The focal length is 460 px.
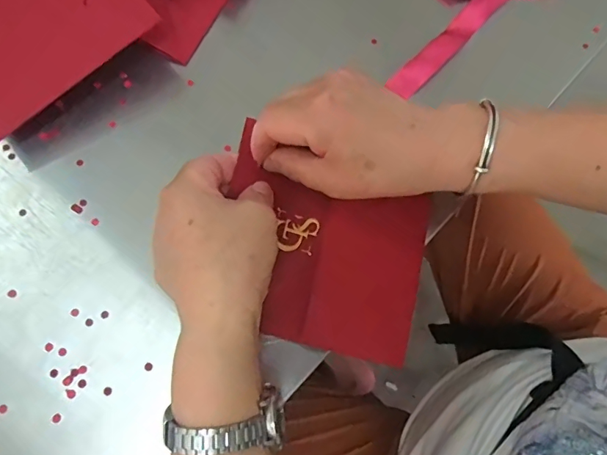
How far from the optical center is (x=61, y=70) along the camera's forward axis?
0.316 meters

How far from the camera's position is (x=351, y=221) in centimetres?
31.6

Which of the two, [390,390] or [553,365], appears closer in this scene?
[553,365]

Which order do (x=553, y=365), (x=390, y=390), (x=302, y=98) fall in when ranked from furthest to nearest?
(x=390, y=390), (x=553, y=365), (x=302, y=98)

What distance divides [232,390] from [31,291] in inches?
6.79

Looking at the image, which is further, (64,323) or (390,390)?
(390,390)

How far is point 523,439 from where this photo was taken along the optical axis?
0.275 meters

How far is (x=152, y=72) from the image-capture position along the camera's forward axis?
0.352 metres

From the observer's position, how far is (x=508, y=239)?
47.8 centimetres

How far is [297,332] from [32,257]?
0.184 m

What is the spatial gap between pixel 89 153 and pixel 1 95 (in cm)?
6.4

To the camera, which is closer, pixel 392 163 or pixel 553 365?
pixel 392 163

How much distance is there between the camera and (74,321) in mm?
293

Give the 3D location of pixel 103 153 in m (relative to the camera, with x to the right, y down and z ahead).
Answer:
(-0.145, -0.053, 0.330)

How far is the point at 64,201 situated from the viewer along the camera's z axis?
316 mm

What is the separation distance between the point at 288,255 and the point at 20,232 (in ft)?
0.597

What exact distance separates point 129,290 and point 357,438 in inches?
10.65

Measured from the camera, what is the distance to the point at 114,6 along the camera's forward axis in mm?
313

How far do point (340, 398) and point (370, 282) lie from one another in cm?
20.6

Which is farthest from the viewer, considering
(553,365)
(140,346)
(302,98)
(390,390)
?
(390,390)

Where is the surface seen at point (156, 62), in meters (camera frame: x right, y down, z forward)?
(-0.114, -0.128, 0.353)

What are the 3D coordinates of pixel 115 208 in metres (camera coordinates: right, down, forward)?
(-0.132, -0.013, 0.319)

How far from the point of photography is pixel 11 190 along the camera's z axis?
0.317 m
